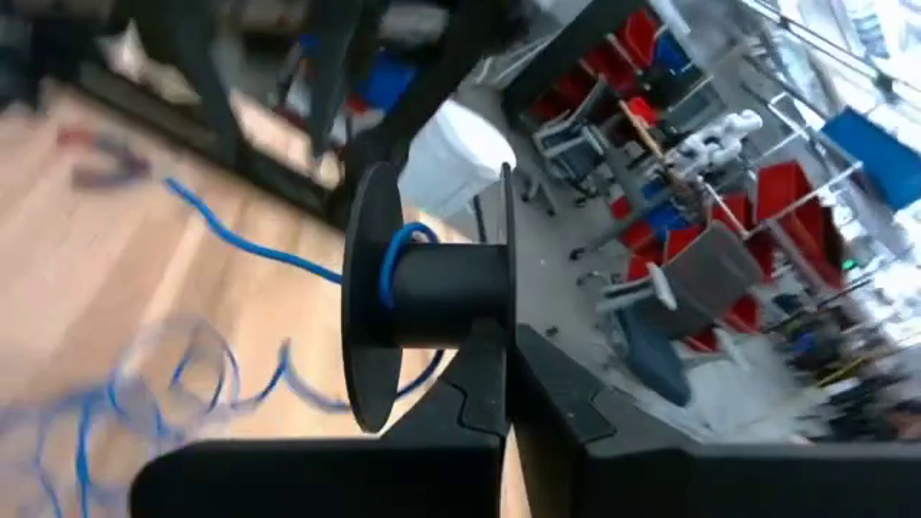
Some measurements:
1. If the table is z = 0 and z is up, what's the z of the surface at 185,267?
Its height is 0.0 cm.
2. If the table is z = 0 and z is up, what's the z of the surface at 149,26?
It's 33.7 cm up.
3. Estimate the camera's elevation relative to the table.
It's 45.5 cm up.
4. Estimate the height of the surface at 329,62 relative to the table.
Its height is 37.1 cm.
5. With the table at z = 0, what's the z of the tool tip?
I'd estimate 39.6 cm.
